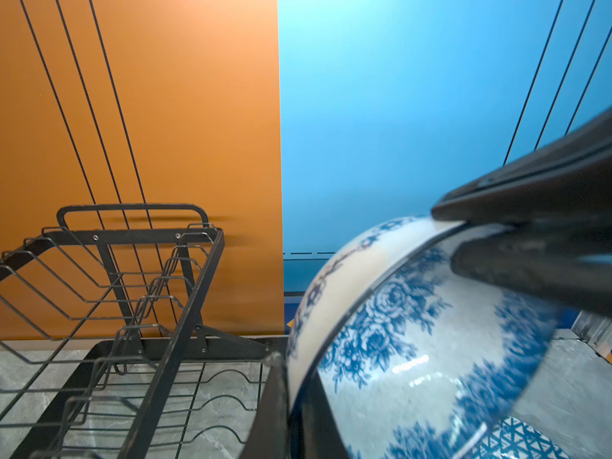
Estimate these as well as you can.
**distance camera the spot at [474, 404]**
around 5.3 inches

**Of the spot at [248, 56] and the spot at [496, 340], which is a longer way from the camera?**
the spot at [248, 56]

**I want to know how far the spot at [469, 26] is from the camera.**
around 12.0 inches

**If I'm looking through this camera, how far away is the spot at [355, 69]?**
around 12.4 inches

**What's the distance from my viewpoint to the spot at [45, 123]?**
around 12.2 inches

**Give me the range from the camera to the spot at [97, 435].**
around 12.9 inches

